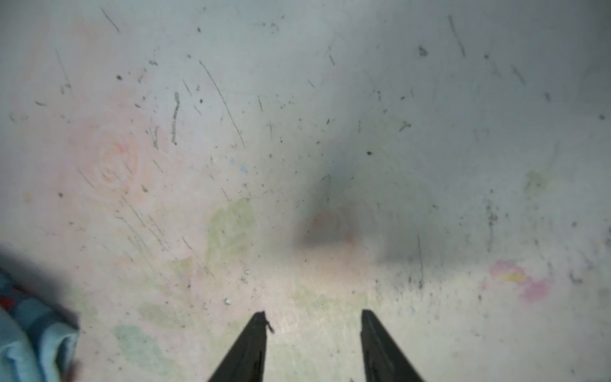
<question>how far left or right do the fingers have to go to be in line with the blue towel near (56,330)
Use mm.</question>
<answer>left: 192mm</answer>
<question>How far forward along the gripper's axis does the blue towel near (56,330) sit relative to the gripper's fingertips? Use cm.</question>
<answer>3.9cm</answer>
